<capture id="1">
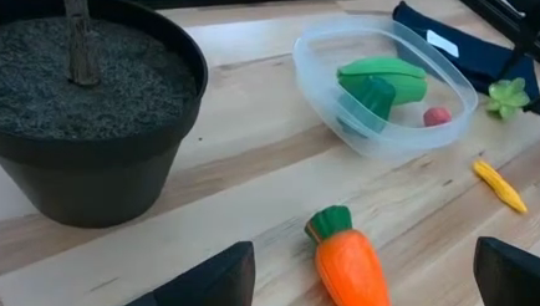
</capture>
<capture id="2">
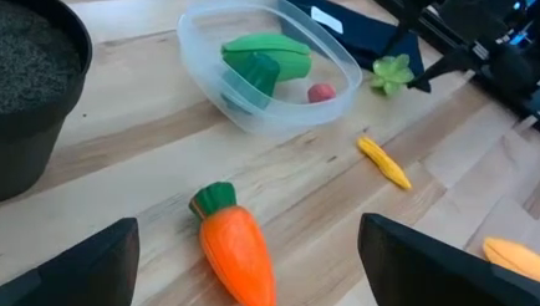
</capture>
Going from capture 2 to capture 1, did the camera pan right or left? Left.
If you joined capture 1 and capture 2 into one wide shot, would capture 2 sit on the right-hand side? Yes.
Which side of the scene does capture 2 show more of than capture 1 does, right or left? Right.
